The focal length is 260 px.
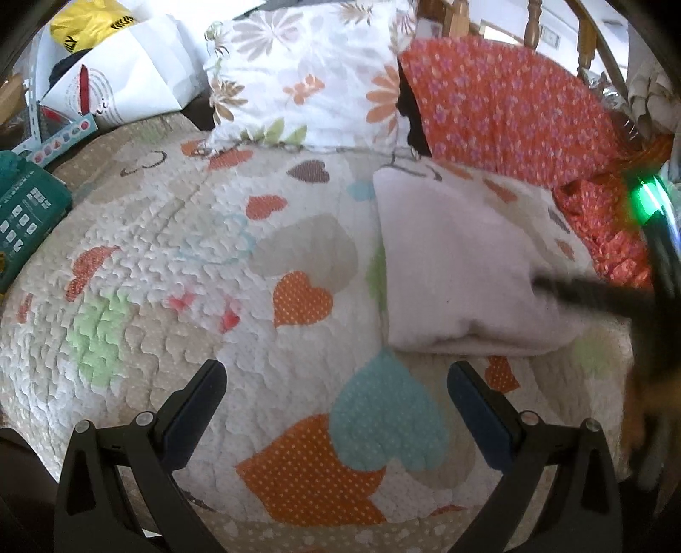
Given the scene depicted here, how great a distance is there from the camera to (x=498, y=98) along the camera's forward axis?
422mm

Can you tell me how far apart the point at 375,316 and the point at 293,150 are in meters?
0.392

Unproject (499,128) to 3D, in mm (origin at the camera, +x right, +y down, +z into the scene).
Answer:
(404, -394, 478)

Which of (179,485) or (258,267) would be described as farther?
(258,267)

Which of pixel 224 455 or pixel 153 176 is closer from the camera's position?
pixel 224 455

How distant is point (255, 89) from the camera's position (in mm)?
412

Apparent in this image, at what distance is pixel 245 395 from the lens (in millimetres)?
169

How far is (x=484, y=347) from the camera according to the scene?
19.5cm

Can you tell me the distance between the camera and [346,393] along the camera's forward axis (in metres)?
0.179

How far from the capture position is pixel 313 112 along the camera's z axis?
427mm

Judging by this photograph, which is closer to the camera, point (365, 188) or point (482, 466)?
point (482, 466)

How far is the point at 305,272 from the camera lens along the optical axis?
0.850 ft

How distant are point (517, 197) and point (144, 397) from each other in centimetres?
69.7

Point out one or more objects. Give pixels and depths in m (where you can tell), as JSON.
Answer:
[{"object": "heart-patterned quilt", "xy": [213, 272], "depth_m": 0.247}, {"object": "teal box", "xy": [26, 213]}, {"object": "orange flowered pillow", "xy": [507, 102], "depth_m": 0.422}, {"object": "folded pale pink garment", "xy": [460, 264]}, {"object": "white floral pillow", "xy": [307, 77], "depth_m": 0.398}]

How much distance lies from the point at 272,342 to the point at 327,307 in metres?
0.058

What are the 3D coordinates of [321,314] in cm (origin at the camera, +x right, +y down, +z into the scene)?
(-1.4, 2.4, 22.6)

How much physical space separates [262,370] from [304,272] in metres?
0.110

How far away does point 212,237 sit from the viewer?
28.6cm
